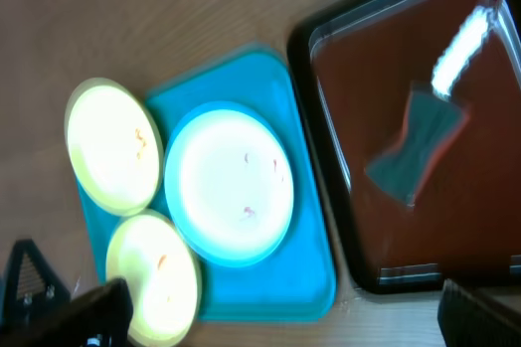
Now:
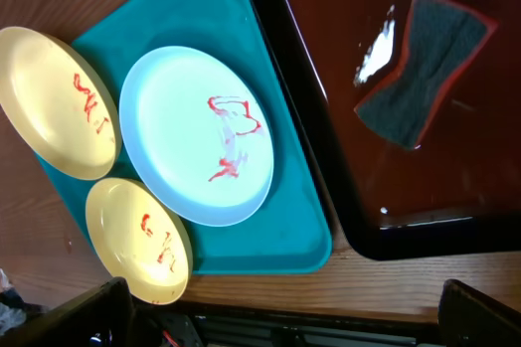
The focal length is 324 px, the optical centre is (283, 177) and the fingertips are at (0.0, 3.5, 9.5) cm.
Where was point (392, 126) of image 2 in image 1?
[393, 186]
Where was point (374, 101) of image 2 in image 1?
[380, 164]
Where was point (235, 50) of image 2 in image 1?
[273, 118]
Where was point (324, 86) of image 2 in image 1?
[342, 150]
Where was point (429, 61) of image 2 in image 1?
[421, 137]
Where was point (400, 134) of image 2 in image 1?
[399, 193]
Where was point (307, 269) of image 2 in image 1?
[309, 318]
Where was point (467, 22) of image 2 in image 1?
[448, 111]
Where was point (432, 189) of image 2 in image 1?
[425, 243]
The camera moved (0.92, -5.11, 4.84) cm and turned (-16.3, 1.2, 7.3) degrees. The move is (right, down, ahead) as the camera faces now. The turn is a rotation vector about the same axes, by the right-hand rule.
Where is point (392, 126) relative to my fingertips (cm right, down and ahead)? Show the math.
In image 1: (393, 186)
Lens distortion: small
Without the rotation = (393, 186) rotated by (16.3, -1.2, -7.3) degrees = (384, 78)
Parallax in y = 78 - 126 = -48 px
Pixels from centre = 78 - 177 = -99 px
Depth = (focal length * move down - pixels from centre * move ahead) / parallax = (324 * (-5.11) - (-99) * 4.84) / (-48) = (-1655.64 - (-479.16)) / (-48) = -1176.48 / (-48) = 24.5 cm
Right of the camera = (x - centre x) * depth / focal length = (392 - 283) * 24.5 / 324 = 8.2 cm
Down from the camera = (y - centre y) * depth / focal length = (126 - 177) * 24.5 / 324 = -3.9 cm
Offset = (right, down, depth) - fingertips = (8.2, -3.9, 24.5) - (0.0, 3.5, 9.5) = (8.2, -7.4, 15.0) cm
Is that point where the fingertips would close? no
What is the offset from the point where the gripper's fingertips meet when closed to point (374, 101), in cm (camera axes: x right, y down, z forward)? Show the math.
In image 1: (380, 164)
Lens distortion: small
Without the rotation = (380, 164) rotated by (16.3, -1.2, -7.3) degrees = (370, 56)
Parallax in y = 56 - 101 = -45 px
Pixels from centre = 56 - 177 = -121 px
Depth = (focal length * move down - pixels from centre * move ahead) / parallax = (324 * (-5.11) - (-121) * 4.84) / (-45) = (-1655.64 - (-585.64)) / (-45) = -1070 / (-45) = 23.8 cm
Right of the camera = (x - centre x) * depth / focal length = (374 - 283) * 23.8 / 324 = 6.7 cm
Down from the camera = (y - centre y) * depth / focal length = (101 - 177) * 23.8 / 324 = -5.6 cm
Offset = (right, down, depth) - fingertips = (6.7, -5.6, 23.8) - (0.0, 3.5, 9.5) = (6.7, -9.1, 14.3) cm
Is that point where the fingertips would close? no
